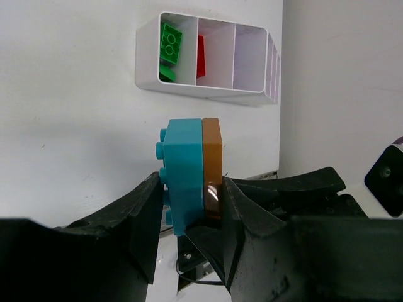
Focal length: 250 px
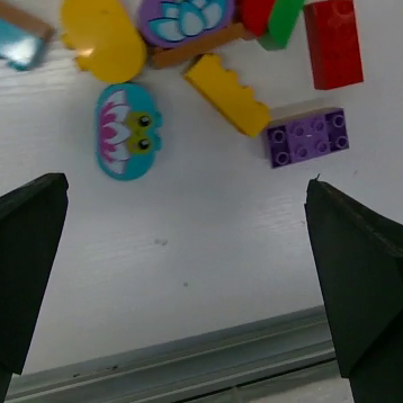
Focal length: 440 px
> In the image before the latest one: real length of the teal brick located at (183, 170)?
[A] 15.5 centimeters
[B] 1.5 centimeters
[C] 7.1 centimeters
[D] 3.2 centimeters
C
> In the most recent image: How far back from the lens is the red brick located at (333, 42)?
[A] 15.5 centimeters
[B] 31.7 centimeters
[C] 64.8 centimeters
B
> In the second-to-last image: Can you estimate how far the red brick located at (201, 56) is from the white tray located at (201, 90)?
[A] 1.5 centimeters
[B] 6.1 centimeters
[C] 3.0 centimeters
B
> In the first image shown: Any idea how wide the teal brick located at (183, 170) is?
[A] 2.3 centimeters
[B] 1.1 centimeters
A
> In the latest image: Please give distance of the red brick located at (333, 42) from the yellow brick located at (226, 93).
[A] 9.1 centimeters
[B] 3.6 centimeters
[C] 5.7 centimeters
A
